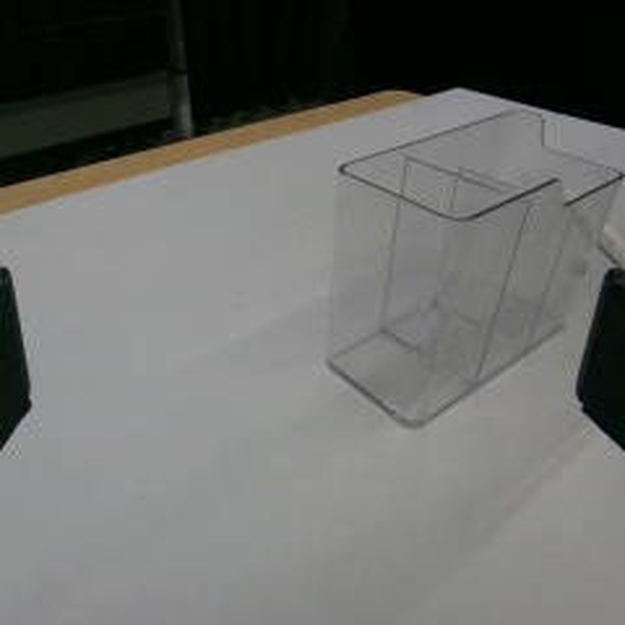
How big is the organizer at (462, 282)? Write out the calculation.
Actual span ≈ 16.1 cm
Edge pixels: (386, 408), (506, 114)
Span in the image = sqrt((506 - 386)^2 + (408 - 114)^2) = 318 px
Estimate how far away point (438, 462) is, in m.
0.239
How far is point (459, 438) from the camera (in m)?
0.249
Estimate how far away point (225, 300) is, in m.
0.340
